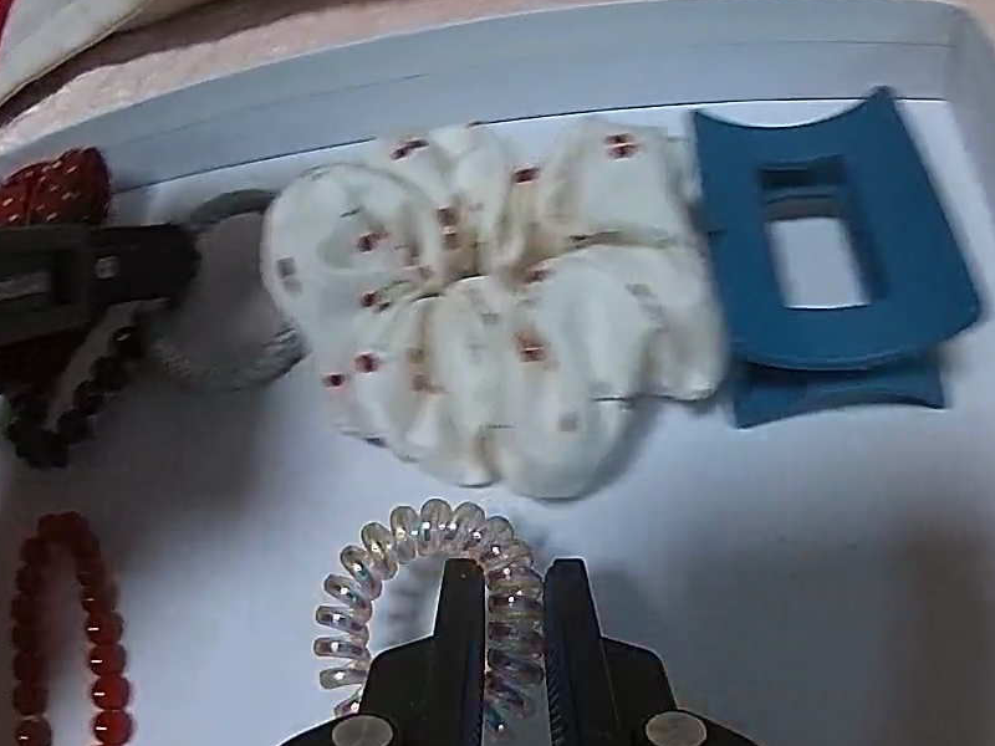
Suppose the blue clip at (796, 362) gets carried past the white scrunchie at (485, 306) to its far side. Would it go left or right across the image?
left
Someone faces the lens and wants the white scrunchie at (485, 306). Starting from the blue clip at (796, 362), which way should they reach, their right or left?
right
